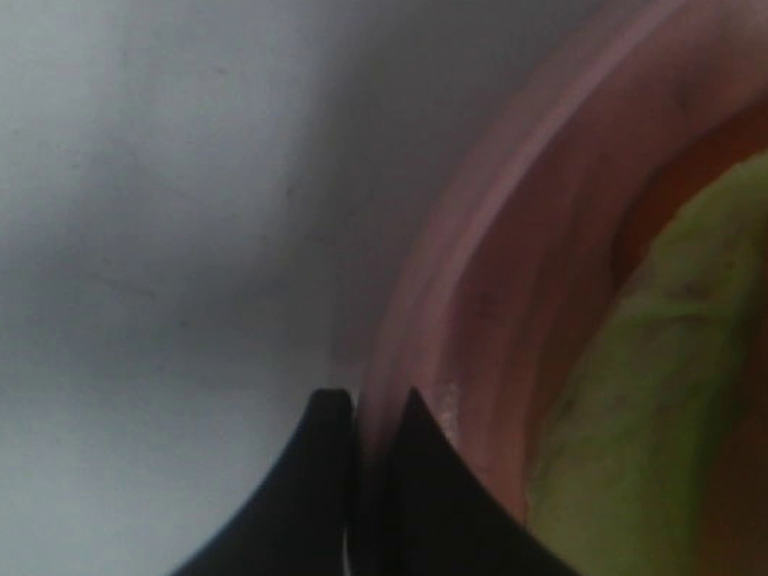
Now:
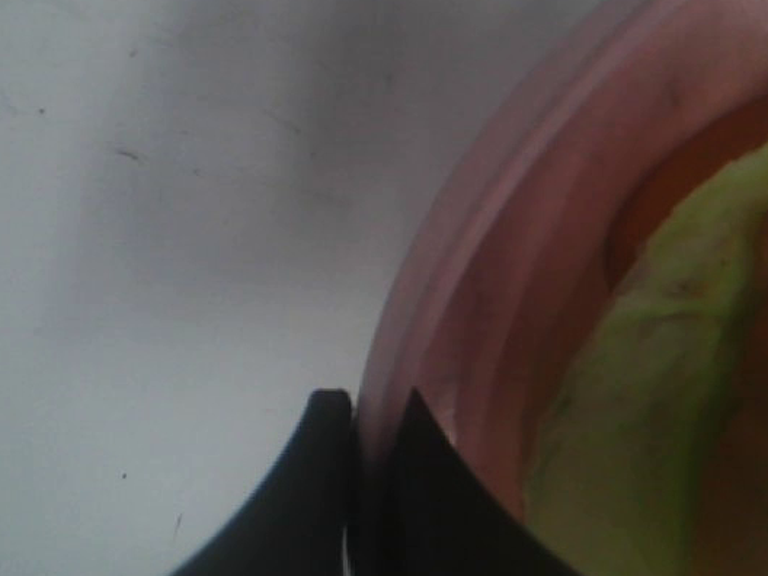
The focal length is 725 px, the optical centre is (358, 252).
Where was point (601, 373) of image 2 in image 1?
moved
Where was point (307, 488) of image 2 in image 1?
on the gripper
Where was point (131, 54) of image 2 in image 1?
out of view
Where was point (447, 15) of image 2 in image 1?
[383, 86]
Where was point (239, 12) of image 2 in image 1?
[24, 137]
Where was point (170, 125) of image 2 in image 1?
out of view
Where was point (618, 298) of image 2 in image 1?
moved
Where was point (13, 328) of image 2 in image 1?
out of view
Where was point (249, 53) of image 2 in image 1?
[56, 196]
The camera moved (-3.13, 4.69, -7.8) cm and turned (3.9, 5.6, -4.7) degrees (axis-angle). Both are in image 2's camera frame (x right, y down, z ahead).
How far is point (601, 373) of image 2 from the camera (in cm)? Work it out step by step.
Same point in image 1: it moved, so can't triangulate
Depth by eye: about 11.3 cm
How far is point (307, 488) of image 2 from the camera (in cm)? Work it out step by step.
Same point in image 1: it moves with the camera, so can't triangulate
Depth by eye: about 8.5 cm
